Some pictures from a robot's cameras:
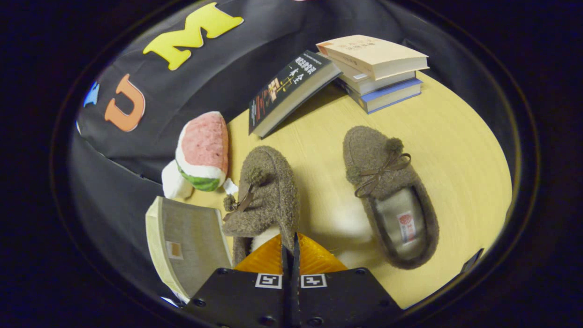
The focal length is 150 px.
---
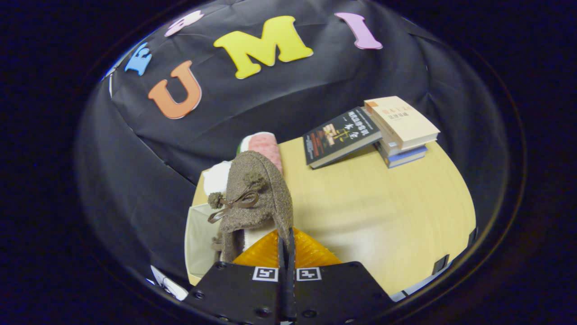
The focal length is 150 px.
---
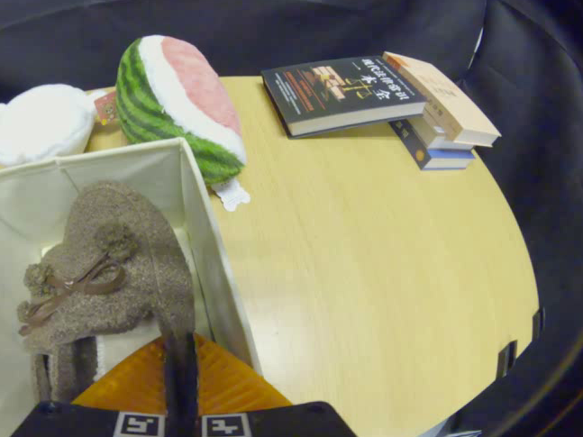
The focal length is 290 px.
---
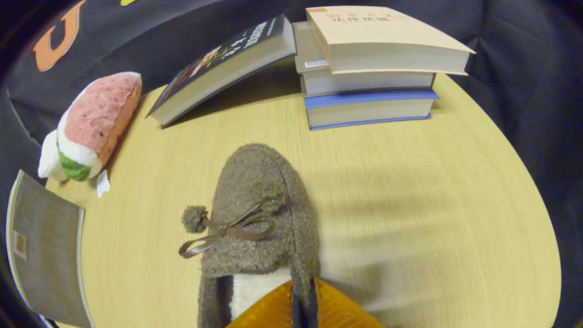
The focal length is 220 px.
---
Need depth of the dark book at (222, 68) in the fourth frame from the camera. about 10.0 inches
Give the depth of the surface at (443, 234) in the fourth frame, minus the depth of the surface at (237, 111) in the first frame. -17.3 inches
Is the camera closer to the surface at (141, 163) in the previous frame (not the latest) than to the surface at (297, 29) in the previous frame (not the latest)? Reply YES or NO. YES
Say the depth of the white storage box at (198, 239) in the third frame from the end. about 11.8 inches
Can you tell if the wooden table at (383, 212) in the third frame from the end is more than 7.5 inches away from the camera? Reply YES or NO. YES
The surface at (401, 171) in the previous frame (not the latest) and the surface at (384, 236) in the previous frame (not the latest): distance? about 6.7 inches
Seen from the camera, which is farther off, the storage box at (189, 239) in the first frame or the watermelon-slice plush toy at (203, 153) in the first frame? the watermelon-slice plush toy
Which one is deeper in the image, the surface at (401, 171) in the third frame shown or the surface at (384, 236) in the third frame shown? the surface at (401, 171) in the third frame shown
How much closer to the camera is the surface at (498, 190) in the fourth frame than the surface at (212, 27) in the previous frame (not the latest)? 12.2 inches
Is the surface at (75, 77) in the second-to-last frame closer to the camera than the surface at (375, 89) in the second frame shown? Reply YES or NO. YES
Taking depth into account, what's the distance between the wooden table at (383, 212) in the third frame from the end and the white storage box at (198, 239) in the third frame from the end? about 20.7 inches
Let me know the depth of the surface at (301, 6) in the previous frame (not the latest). about 19.5 inches
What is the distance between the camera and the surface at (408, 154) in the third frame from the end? about 13.6 inches
